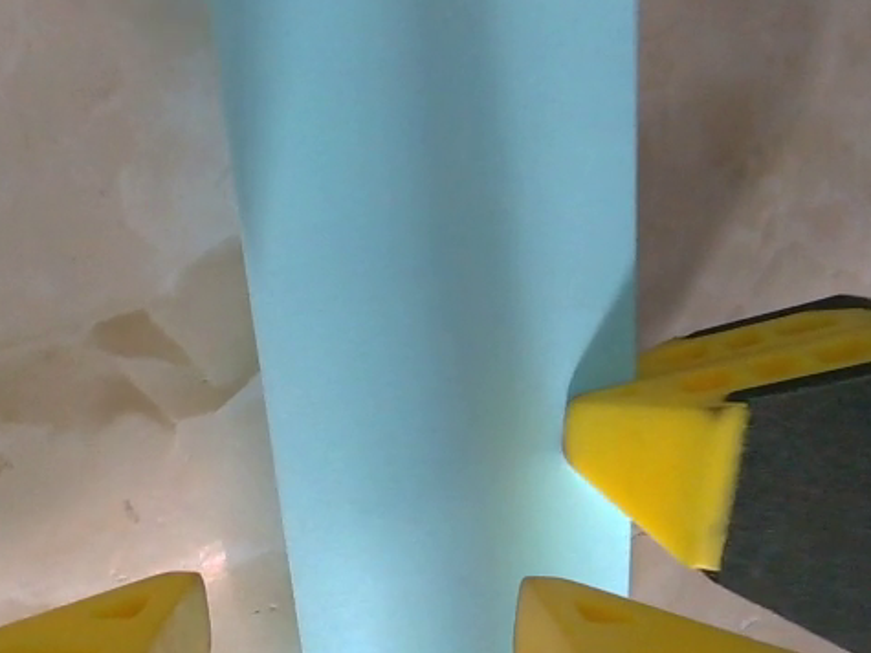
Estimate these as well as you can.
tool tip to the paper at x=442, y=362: 60mm
